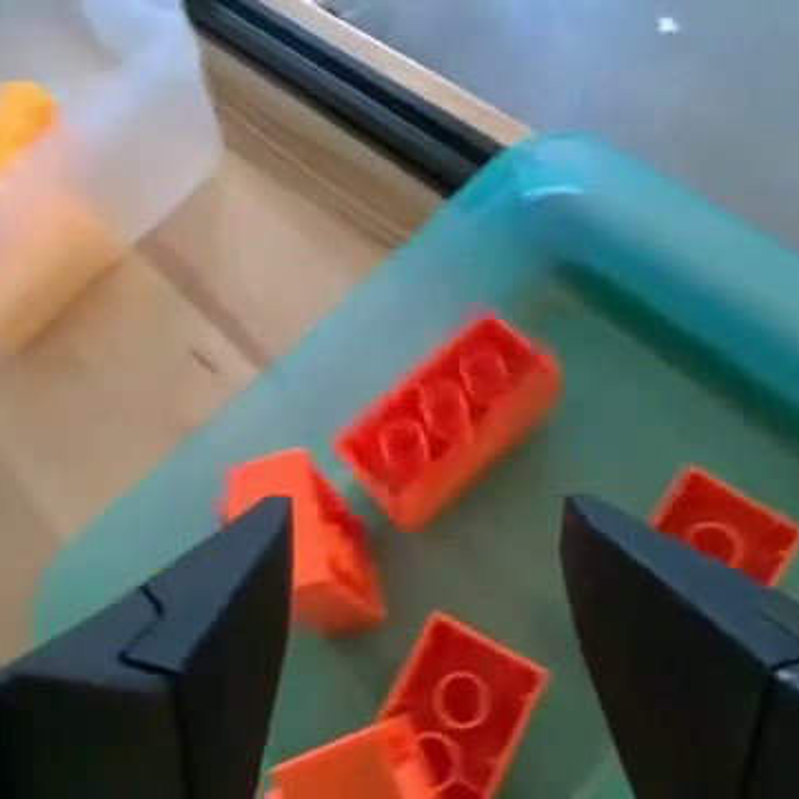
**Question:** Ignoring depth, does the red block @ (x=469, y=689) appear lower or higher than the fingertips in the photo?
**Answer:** lower

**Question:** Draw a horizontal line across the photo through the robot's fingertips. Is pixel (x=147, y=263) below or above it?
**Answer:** above

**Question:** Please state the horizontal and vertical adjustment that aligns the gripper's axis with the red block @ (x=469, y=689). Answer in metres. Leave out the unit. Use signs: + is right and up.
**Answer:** (+0.014, -0.073)

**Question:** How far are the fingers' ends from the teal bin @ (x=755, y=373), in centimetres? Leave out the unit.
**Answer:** 13.9

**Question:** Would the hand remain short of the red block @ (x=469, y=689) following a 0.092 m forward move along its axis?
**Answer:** nope

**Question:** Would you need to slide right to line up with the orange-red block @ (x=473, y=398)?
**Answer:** yep

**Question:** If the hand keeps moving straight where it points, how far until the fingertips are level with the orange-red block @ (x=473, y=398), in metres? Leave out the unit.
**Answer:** 0.100

